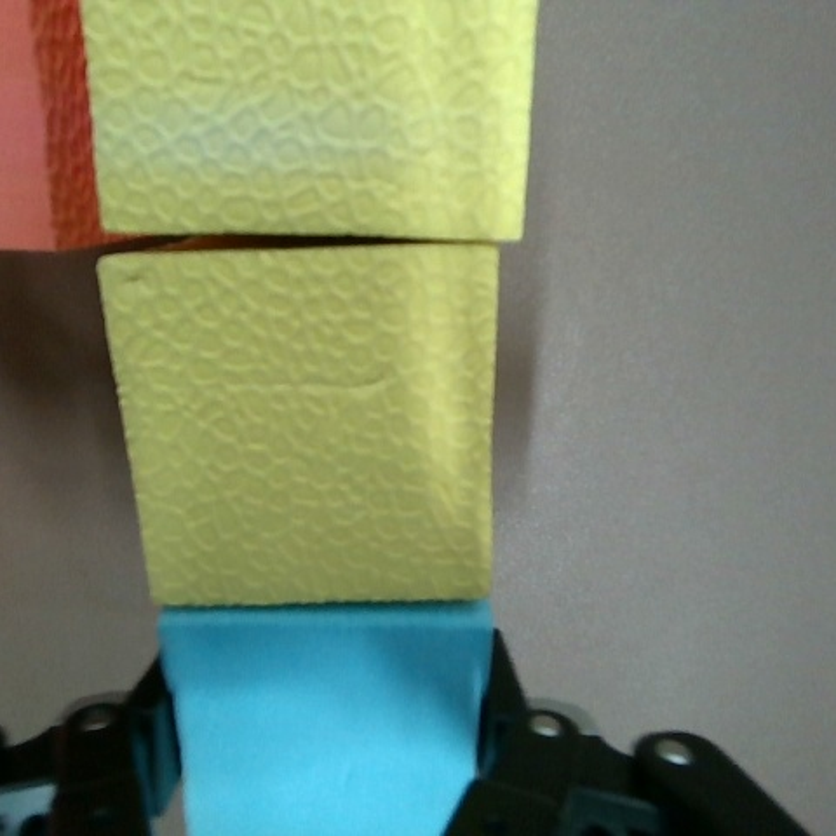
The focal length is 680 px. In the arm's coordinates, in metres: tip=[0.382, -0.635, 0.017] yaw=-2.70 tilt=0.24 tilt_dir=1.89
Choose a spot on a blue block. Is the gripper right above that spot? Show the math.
Blue block: pixel (326, 714)
Spot straight below the gripper: (339, 680)
Error right in the image ≈ 0.002 m
Error up in the image ≈ 0.020 m (measured in the arm's xy plane; from this camera angle, the point appears below the landing spot)
Image right, in the arm's axes = (cos(yaw), sin(yaw)) = (cos(-2.70), sin(-2.70)) = (-0.904, -0.427)
Image up, in the arm's axes = (-sin(yaw), cos(yaw)) = (0.427, -0.904)
Move = error right × image right + error up × image up = 0.002 × (-0.904, -0.427) + 0.020 × (0.427, -0.904) = (0.007, -0.019) m
Target = tip + move = (0.382, -0.635) + (0.007, -0.019) = (0.389, -0.654) m
Length of the move = √(0.007² + (-0.019)²) = 0.02025 m
Lined up (within 0.02 m)? 0.02025 ≥ 0.02, so no
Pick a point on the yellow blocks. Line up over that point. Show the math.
Yellow blocks: pixel (298, 420)
Spot straight below the gripper: (339, 680)
Error right in the image ≈ -0.001 m
Error up in the image ≈ 0.078 m
Image right, in the arm's axes = (cos(yaw), sin(yaw)) = (cos(-2.70), sin(-2.70)) = (-0.904, -0.427)
Image up, in the arm's axes = (-sin(yaw), cos(yaw)) = (0.427, -0.904)
Move = error right × image right + error up × image up = -0.001 × (-0.904, -0.427) + 0.078 × (0.427, -0.904) = (0.034, -0.070) m
Target = tip + move = (0.382, -0.635) + (0.034, -0.070) = (0.416, -0.705) m
Length of the move = √(0.034² + (-0.070)²) = 0.078 m
Lined up already (within 0.02 m)? 0.078 ≥ 0.02, so no
